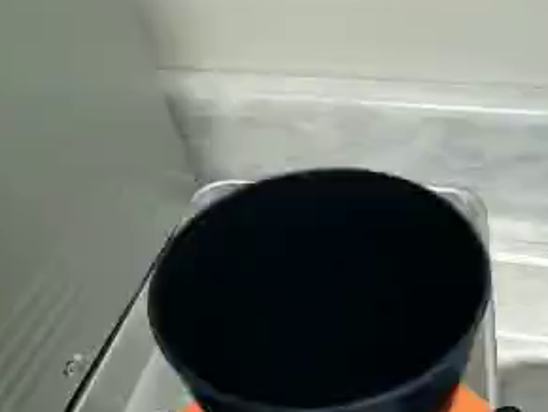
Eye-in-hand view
Which of these is closer to the viewer: pixel column 82, row 91 or pixel column 174, row 184?

pixel column 82, row 91

Along the viewing direction, how far away is pixel column 142, row 246?

325 mm

Which sits further from the lens, pixel column 352, row 240 or pixel column 411, row 172?

pixel column 411, row 172

quick q: pixel column 10, row 8 under 300 mm from the cam?

yes

What distance separates pixel column 259, row 46 from pixel column 142, row 246?

170 mm

I need to know if pixel column 259, row 46 is closer than 200 mm to the camera.

no

